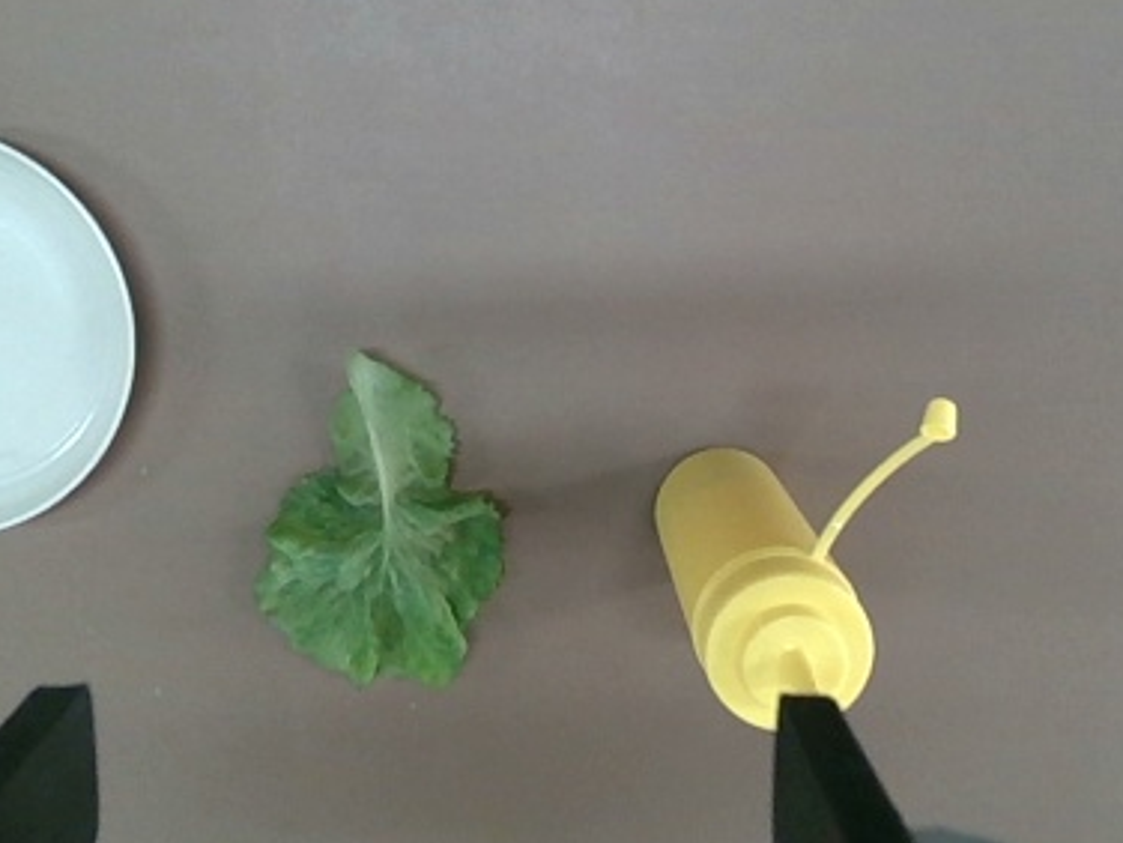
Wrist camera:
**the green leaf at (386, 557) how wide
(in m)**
Somewhere near 0.113 metres.

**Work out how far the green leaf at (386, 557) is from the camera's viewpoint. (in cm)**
The camera is 56.2 centimetres from the green leaf at (386, 557).

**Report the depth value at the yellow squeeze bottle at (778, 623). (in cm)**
I'd estimate 40.7 centimetres.

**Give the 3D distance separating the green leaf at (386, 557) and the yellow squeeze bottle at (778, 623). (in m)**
Estimated: 0.221 metres.

